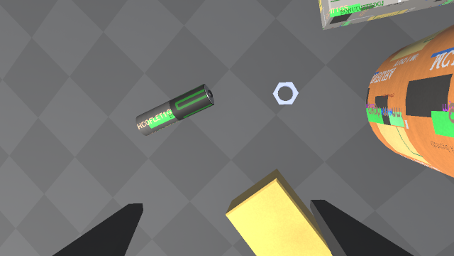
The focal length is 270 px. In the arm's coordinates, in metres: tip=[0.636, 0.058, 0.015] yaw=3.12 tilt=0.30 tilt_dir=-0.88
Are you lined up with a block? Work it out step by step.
Block: at (277, 220)
Spot straight below the gripper: (244, 170)
Error right in the image ≈ 0.021 m
Error up in the image ≈ -0.021 m
Image right, in the arm's axes = (cos(yaw), sin(yaw)) = (cos(3.12), sin(3.12)) = (-1.000, 0.022)
Image up, in the arm's axes = (-sin(yaw), cos(yaw)) = (-0.022, -1.000)
Move = error right * image right + error up * image up = 0.021 * (-1.000, 0.022) + (-0.021) * (-0.022, -1.000) = (-0.021, 0.021) m
New position = tip + move = (0.636, 0.058) + (-0.021, 0.021) = (0.615, 0.079) m
Length of the move = sqrt((-0.021)^2 + 0.021^2) = 0.030 m
Lined up (within 0.02 m)? 0.030 >= 0.02, so no
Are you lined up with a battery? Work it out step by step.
Battery: at (175, 110)
Spot straight below the gripper: (244, 170)
Error right in the image ≈ -0.040 m
Error up in the image ≈ 0.040 m
Image right, in the arm's axes = (cos(yaw), sin(yaw)) = (cos(3.12), sin(3.12)) = (-1.000, 0.022)
Image up, in the arm's axes = (-sin(yaw), cos(yaw)) = (-0.022, -1.000)
Move = error right * image right + error up * image up = -0.040 * (-1.000, 0.022) + 0.040 * (-0.022, -1.000) = (0.039, -0.041) m
New position = tip + move = (0.636, 0.058) + (0.039, -0.041) = (0.675, 0.017) m
Length of the move = sqrt(0.039^2 + (-0.041)^2) = 0.057 m
Lined up (within 0.02 m)? 0.057 >= 0.02, so no
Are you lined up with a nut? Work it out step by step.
Nut: at (291, 87)
Spot straight below the gripper: (244, 170)
Error right in the image ≈ 0.030 m
Error up in the image ≈ 0.052 m
Image right, in the arm's axes = (cos(yaw), sin(yaw)) = (cos(3.12), sin(3.12)) = (-1.000, 0.022)
Image up, in the arm's axes = (-sin(yaw), cos(yaw)) = (-0.022, -1.000)
Move = error right * image right + error up * image up = 0.030 * (-1.000, 0.022) + 0.052 * (-0.022, -1.000) = (-0.031, -0.051) m
New position = tip + move = (0.636, 0.058) + (-0.031, -0.051) = (0.605, 0.007) m
Length of the move = sqrt((-0.031)^2 + (-0.051)^2) = 0.060 m
Lined up (within 0.02 m)? 0.060 >= 0.02, so no
